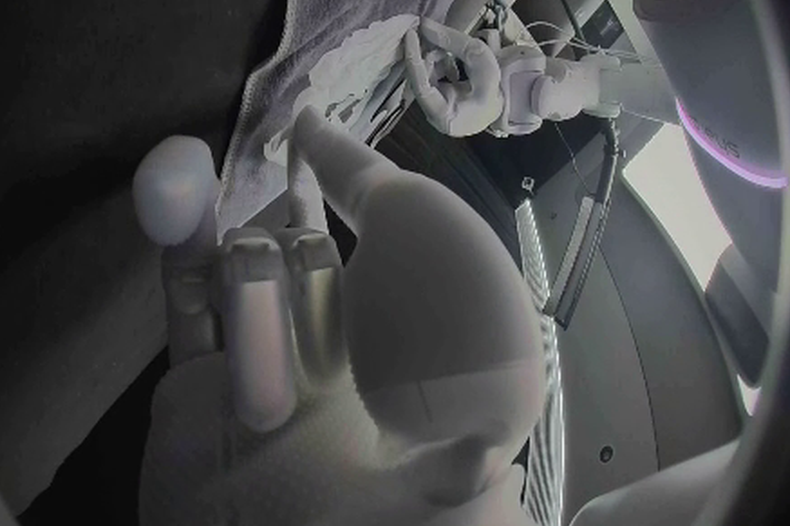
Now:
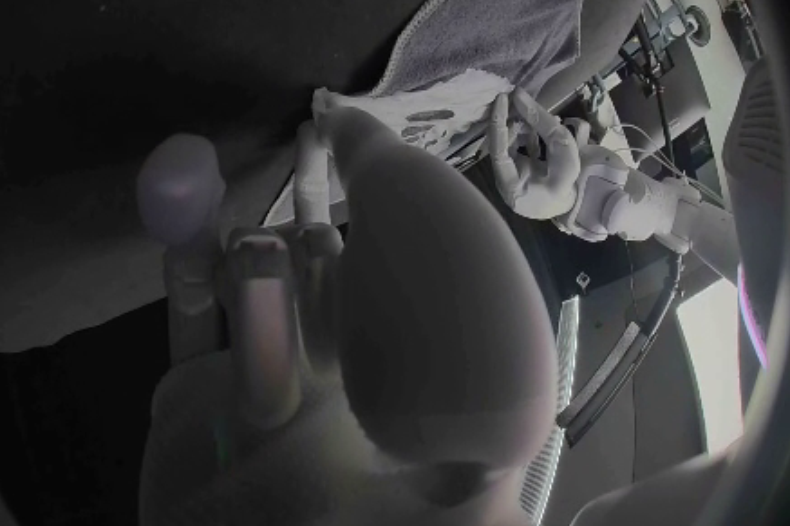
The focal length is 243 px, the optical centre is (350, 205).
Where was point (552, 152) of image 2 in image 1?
[471, 66]
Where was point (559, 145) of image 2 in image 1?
[475, 56]
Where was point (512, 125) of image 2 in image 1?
[427, 56]
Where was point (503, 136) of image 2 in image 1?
[421, 70]
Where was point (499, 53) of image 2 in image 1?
out of view
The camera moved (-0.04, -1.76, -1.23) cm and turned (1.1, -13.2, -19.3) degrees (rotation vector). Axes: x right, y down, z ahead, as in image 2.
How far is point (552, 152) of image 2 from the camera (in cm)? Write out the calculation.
In image 1: (471, 66)
Lens distortion: too large to triangulate
Depth ~ 21.7 cm
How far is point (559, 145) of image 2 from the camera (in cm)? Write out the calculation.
In image 1: (475, 56)
Lens distortion: too large to triangulate
Depth ~ 20.9 cm
